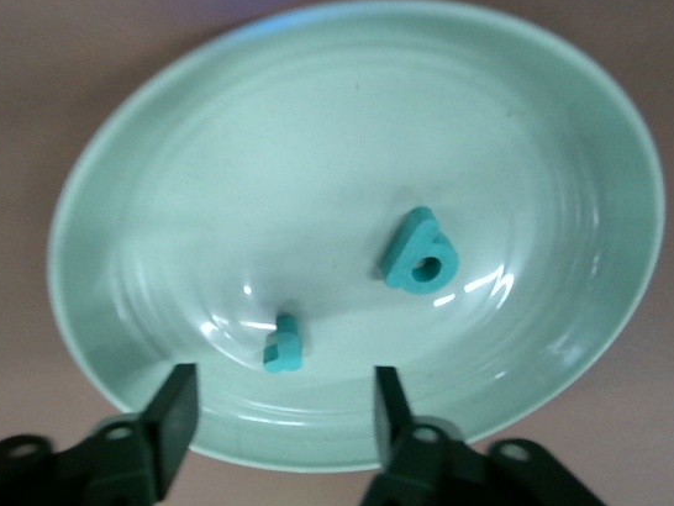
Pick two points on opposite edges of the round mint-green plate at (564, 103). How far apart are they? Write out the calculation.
Real size ≈ 18.5 cm
Edge pixels: (55, 313), (656, 154)
Size in pixels = sqrt((656 - 55)^2 + (313 - 154)^2) = 622 px
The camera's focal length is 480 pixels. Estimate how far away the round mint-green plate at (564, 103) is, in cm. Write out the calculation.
Distance from the camera = focal length * real size / size in pixels = 480 * 18.5 / 622 = 14.3 cm
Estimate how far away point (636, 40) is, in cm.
14.1
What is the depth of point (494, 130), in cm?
14.8
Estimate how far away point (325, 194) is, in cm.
15.8
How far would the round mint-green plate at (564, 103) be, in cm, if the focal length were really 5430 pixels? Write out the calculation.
Distance from the camera = focal length * real size / size in pixels = 5430 * 18.5 / 622 = 161.5 cm
